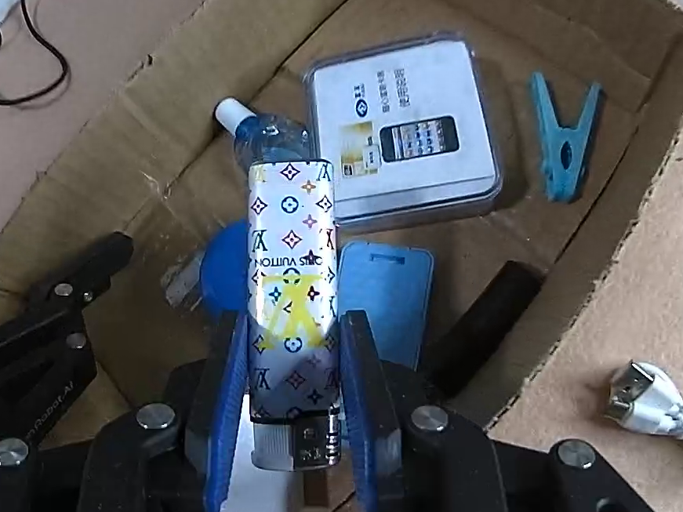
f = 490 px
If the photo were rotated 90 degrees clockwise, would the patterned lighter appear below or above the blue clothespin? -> above
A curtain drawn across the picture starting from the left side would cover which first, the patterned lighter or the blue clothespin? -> the patterned lighter
